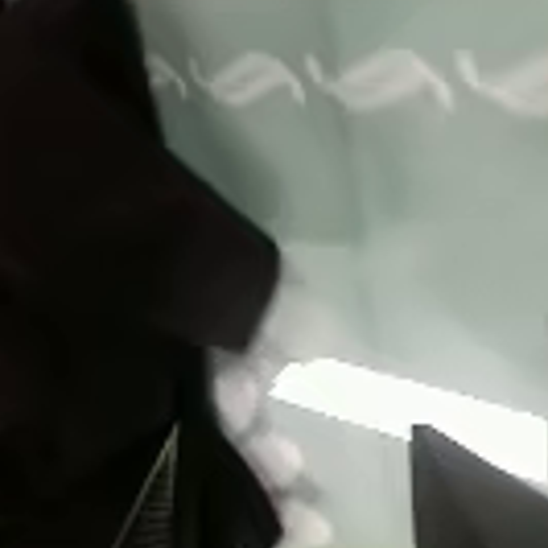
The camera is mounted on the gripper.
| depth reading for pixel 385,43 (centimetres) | 17.4 |
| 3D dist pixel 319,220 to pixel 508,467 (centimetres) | 6.5 |
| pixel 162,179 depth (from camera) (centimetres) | 22.0 |
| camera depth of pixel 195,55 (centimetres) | 21.5 |
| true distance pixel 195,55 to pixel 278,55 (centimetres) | 2.7 |
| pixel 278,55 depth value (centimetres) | 19.6 |
